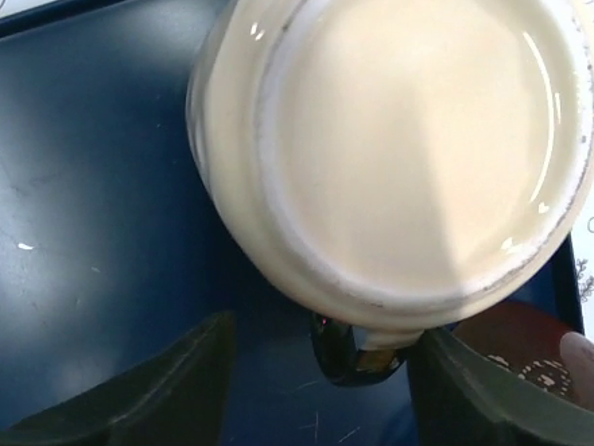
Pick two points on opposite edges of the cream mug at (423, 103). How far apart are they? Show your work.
Actual span ≈ 7.8 cm
Edges: (230, 231), (580, 0)
Apparent span = √((580 − 230)² + (231 − 0)²) = 419 px
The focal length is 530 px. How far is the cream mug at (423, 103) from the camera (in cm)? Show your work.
Distance = focal length × actual span / apparent span = 530 × 7.8 / 419 = 9.9 cm
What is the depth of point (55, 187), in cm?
16.2
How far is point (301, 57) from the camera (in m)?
0.088
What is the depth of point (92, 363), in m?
0.178
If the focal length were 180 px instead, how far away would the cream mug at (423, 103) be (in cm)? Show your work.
Distance = focal length × actual span / apparent span = 180 × 7.8 / 419 = 3.4 cm
